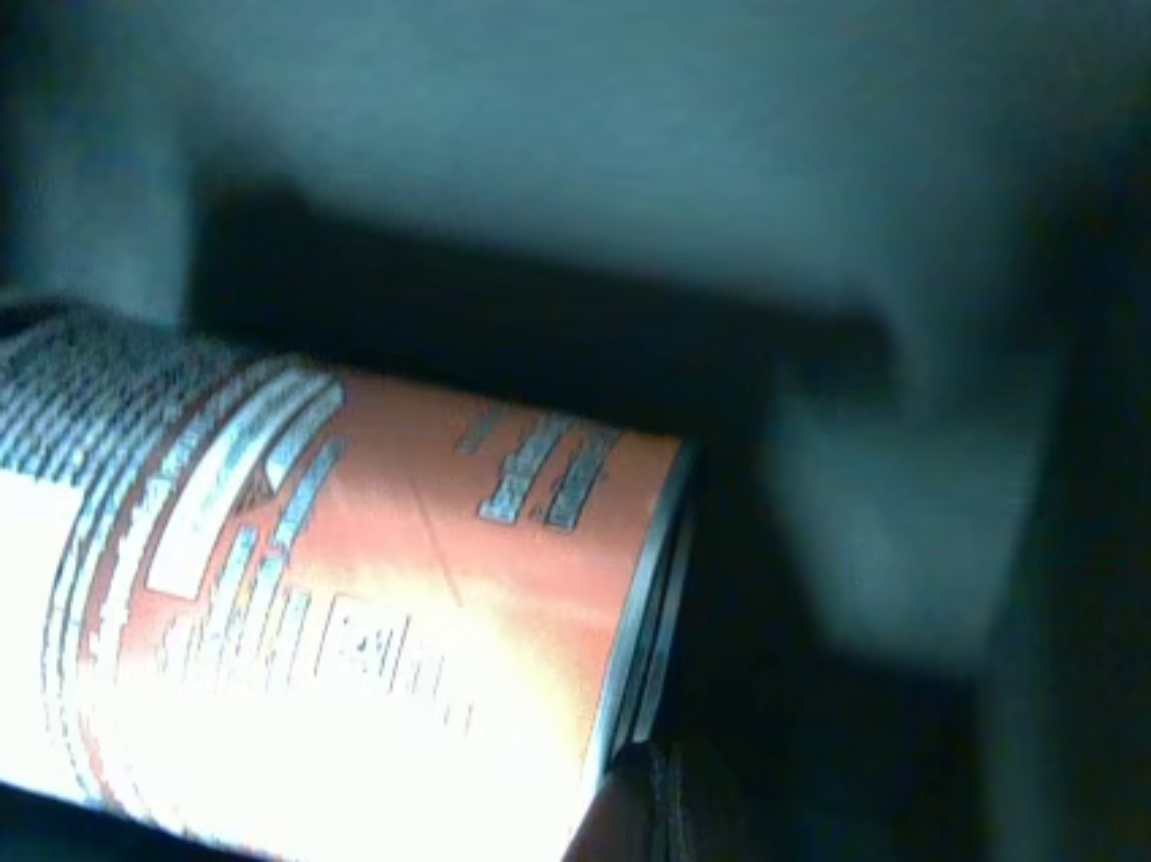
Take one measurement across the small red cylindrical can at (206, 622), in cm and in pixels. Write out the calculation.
Real span ≈ 6.0 cm
Edge pixels: (161, 826), (267, 355)
Span in pixels = √((267 − 161)² + (826 − 355)²) = 483 px
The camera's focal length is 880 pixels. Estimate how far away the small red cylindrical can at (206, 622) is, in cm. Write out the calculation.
Distance from the camera = focal length × real span ÷ span in pixels = 880 × 6.0 ÷ 483 = 10.9 cm
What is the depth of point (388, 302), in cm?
15.1
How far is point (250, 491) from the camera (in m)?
0.103
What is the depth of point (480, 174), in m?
0.143
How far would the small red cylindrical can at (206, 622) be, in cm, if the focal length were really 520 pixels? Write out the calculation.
Distance from the camera = focal length × real span ÷ span in pixels = 520 × 6.0 ÷ 483 = 6.5 cm
